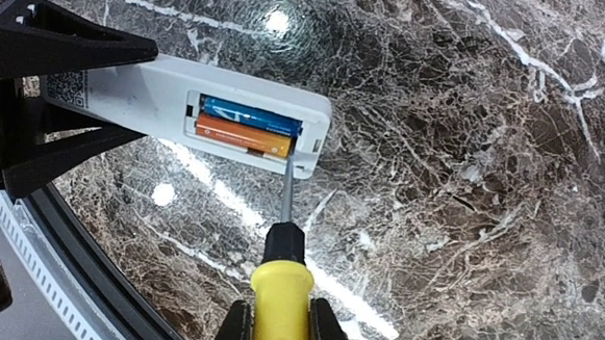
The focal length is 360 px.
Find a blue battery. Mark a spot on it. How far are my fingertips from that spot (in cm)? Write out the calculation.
Where the fingertips would meet: at (280, 315), depth ≈ 9.4 cm
Blue battery: at (257, 118), depth ≈ 14.9 cm
Ahead = object depth - fingertip depth = 14.9 - 9.4 = 5.5 cm
Right of the fingertips ≈ -0.9 cm
Down from the fingertips ≈ -5.9 cm
Straight-line distance = √(ahead² + right² + down²) = √(5.5² + (-0.9)² + (-5.9)²) = 8.1 cm
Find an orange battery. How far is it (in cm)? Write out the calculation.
Position in the image: (222, 130)
Edges: (197, 123), (290, 148)
Span in pixels = √((290 - 197)² + (148 - 123)²) = 96 px
Actual span ≈ 4.2 cm
Distance = focal length × actual span / span in pixels = 360 × 4.2 / 96 = 15.8 cm
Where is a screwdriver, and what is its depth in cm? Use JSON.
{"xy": [282, 283], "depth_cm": 9.1}
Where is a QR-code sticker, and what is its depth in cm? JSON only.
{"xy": [67, 86], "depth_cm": 15.5}
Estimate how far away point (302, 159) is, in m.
0.154
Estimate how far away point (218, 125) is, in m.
0.153
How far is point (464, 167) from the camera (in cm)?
20.2
